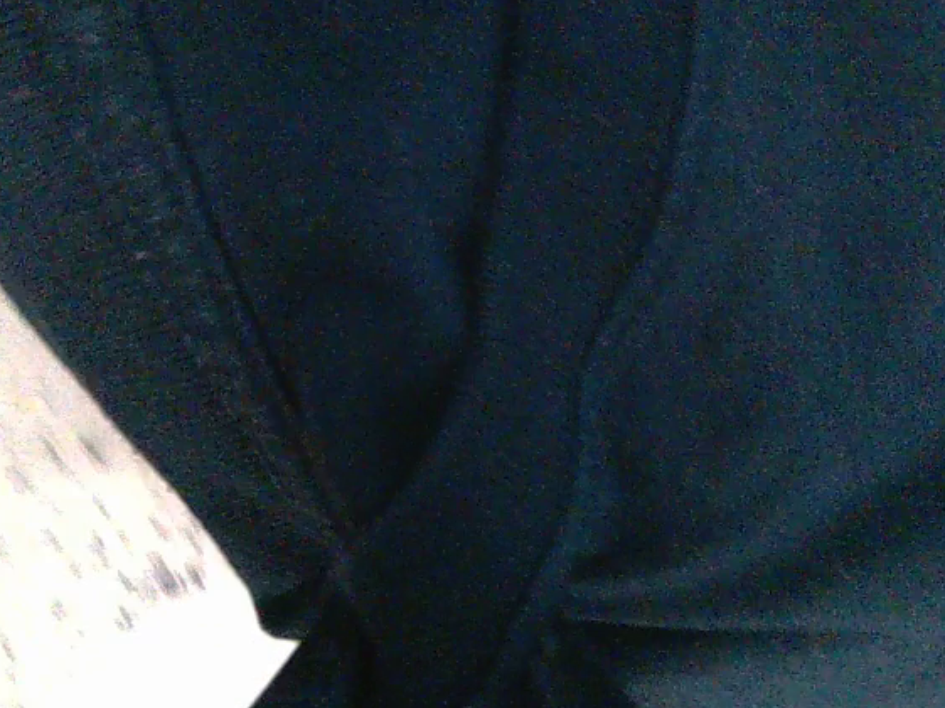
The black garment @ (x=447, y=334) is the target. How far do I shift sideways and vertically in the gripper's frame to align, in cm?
You'd move 0.1 cm right and 4.2 cm up.
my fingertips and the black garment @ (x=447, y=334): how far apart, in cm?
Around 4.3 cm, I'd say.
